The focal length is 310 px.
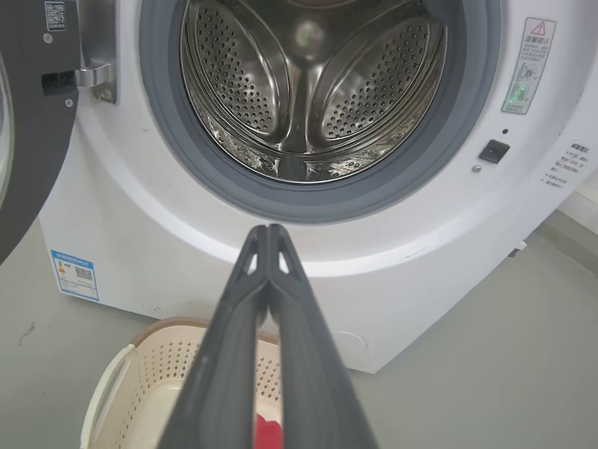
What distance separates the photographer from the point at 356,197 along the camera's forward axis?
387mm

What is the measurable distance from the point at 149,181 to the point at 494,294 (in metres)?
1.045

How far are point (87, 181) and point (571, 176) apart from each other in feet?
1.804

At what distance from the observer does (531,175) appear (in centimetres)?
33.3

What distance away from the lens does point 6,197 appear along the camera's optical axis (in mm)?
240

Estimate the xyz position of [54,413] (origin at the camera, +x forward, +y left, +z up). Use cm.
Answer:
(41.4, 35.7, -27.7)

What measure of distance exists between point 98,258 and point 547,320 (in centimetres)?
122.1

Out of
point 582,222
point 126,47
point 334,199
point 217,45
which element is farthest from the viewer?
point 582,222

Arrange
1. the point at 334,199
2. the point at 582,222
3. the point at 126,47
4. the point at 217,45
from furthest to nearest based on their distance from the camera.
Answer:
the point at 582,222 > the point at 217,45 > the point at 334,199 > the point at 126,47

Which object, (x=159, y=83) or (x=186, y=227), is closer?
(x=159, y=83)

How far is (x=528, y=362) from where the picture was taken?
814 millimetres

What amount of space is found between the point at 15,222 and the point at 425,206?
0.439 meters

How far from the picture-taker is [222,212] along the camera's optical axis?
0.409 metres

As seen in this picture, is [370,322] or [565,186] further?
[370,322]

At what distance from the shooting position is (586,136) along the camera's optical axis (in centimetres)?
30.5

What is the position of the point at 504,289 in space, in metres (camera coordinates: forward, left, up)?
(1.038, -0.662, -0.211)

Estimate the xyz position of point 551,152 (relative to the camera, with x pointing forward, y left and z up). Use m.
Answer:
(0.316, -0.252, 0.072)

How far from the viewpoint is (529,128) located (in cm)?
32.2

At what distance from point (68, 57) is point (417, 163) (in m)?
0.359

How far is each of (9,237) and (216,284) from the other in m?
0.264

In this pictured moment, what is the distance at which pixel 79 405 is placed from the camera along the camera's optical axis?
0.431 m

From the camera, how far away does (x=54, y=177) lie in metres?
0.284
